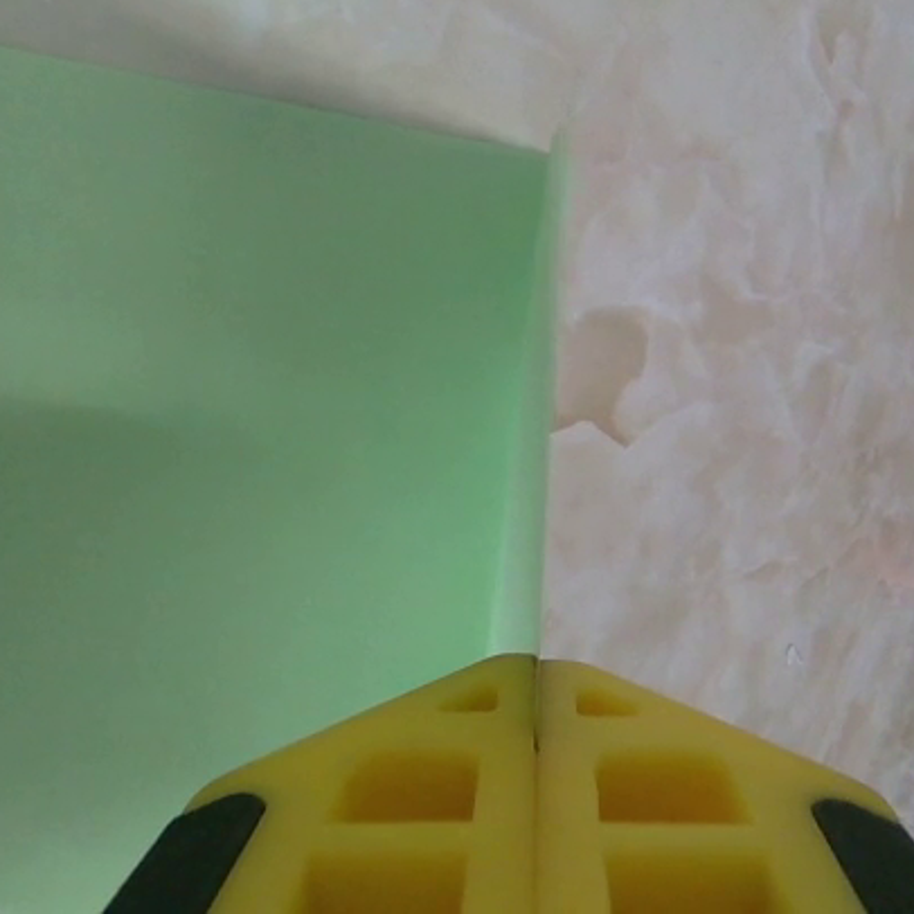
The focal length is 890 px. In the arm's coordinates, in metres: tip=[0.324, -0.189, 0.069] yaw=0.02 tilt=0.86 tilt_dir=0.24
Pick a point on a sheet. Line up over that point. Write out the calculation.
Sheet: pixel (230, 464)
Spot straight below the gripper: (255, 542)
Error right in the picture ≈ -0.003 m
Error up in the picture ≈ 0.013 m
Picture right, in the arm's axes = (cos(yaw), sin(yaw)) = (cos(0.02), sin(0.02)) = (1.000, 0.020)
Picture up, in the arm's axes = (-sin(yaw), cos(yaw)) = (-0.020, 1.000)
Move = error right × picture right + error up × picture up = -0.003 × (1.000, 0.020) + 0.013 × (-0.020, 1.000) = (-0.003, 0.013) m
Goal = tip + move = (0.324, -0.189) + (-0.003, 0.013) = (0.321, -0.176) m
Distance to move = √((-0.003)² + 0.013²) = 0.013 m
Lined up to begin with (within 0.02 m)? 0.013 < 0.02, so yes
